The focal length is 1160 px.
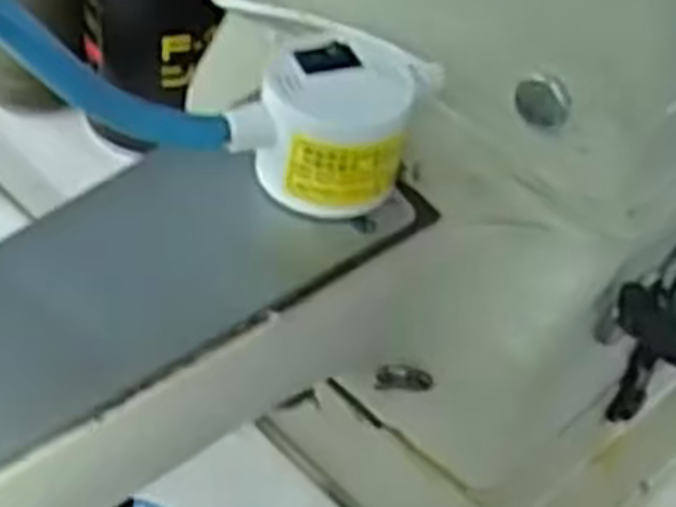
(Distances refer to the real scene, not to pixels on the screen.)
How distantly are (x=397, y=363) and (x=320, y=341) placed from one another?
0.166 ft

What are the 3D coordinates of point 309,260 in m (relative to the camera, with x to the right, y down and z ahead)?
(-0.007, 0.002, 0.276)

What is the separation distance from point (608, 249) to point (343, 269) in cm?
6.9

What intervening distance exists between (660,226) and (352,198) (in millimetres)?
89

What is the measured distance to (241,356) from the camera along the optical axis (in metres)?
0.265

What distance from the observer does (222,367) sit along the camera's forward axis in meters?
0.263

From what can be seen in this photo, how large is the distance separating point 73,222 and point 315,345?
0.218 ft

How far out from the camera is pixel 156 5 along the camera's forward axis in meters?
0.468

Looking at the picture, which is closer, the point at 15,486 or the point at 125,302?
the point at 15,486

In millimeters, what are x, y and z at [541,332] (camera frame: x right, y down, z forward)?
(53, 21, 309)

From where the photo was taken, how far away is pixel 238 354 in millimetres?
264

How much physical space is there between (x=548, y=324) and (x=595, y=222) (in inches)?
1.19

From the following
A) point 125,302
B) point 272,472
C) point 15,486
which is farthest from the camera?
point 272,472

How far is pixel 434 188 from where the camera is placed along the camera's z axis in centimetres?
30.3

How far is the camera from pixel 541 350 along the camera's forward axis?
315mm

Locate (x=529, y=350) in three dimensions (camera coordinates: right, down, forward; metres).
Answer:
(0.051, 0.026, 0.314)

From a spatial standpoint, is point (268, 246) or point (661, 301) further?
point (661, 301)

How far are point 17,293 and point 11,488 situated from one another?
1.78 inches

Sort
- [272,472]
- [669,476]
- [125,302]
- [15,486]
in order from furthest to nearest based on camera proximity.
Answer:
[669,476], [272,472], [125,302], [15,486]

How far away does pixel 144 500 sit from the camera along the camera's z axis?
373mm

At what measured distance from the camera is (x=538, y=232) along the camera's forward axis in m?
0.297

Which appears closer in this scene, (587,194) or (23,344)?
(23,344)

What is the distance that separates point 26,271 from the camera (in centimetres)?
25.8
